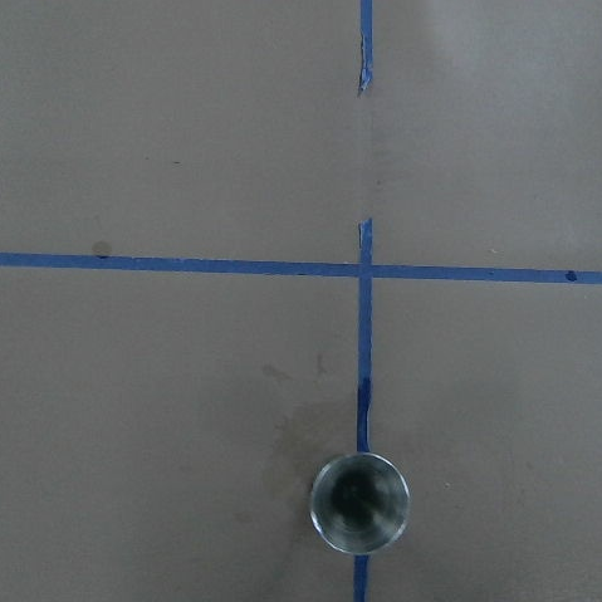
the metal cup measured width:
6.6 centimeters.
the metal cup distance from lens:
39.3 centimeters.
